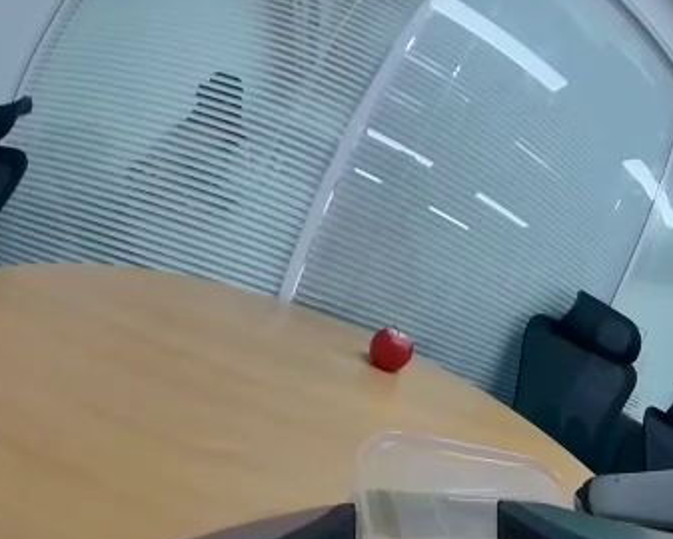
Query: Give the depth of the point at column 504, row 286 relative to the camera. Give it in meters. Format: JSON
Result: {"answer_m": 0.897}
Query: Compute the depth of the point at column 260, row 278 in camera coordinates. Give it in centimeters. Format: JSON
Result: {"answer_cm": 87.2}
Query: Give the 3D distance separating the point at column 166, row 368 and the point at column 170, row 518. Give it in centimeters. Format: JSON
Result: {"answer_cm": 19.8}
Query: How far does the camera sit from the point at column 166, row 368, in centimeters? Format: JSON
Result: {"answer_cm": 32.2}
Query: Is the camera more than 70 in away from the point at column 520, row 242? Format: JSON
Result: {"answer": false}
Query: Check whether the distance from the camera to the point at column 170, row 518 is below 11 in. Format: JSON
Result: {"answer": true}
